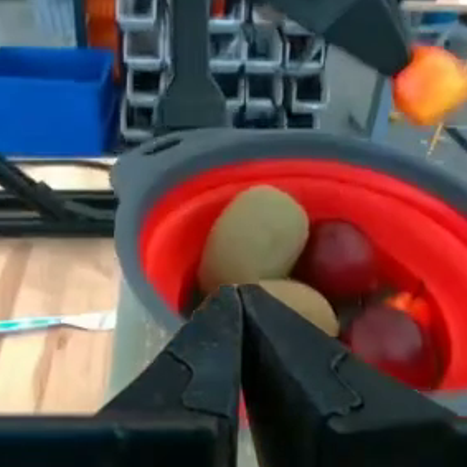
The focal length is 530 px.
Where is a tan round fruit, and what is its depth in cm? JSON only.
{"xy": [258, 235], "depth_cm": 28.1}
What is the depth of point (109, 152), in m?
2.350
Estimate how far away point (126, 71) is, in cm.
221.1
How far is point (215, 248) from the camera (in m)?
0.290
